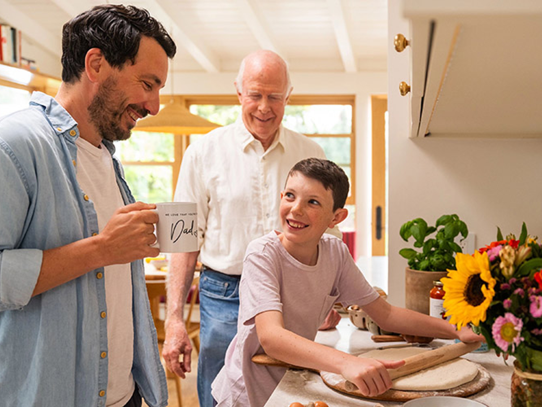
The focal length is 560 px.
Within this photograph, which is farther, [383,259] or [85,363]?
[383,259]

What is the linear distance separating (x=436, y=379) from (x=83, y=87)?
3.30 feet

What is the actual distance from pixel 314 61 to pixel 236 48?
0.93 metres

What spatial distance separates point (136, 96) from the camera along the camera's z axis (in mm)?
1317

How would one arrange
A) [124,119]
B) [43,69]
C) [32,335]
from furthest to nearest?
[43,69] → [124,119] → [32,335]

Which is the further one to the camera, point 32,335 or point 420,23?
point 32,335

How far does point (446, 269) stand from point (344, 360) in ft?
2.26

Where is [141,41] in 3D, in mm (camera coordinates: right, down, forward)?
(-298, -373, 1299)

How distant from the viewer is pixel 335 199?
1.44m

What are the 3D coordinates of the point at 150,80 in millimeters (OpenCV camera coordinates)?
(-283, -289, 1334)

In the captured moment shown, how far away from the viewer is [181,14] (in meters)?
5.14

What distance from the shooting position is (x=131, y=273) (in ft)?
4.71

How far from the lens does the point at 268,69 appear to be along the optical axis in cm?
196

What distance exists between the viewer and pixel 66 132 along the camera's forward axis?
124 cm

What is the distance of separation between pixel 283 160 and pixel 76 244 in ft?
3.41

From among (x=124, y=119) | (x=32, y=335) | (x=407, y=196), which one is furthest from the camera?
(x=407, y=196)

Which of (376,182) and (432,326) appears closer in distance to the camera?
(432,326)

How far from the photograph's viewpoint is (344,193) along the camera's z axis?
4.84ft

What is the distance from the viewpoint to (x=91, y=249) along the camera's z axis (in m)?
1.11

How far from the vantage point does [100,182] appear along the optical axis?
4.58ft

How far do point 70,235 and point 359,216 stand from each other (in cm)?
547

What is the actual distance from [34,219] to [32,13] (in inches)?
206

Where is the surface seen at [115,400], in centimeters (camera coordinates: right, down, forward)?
(-36, 46, 133)
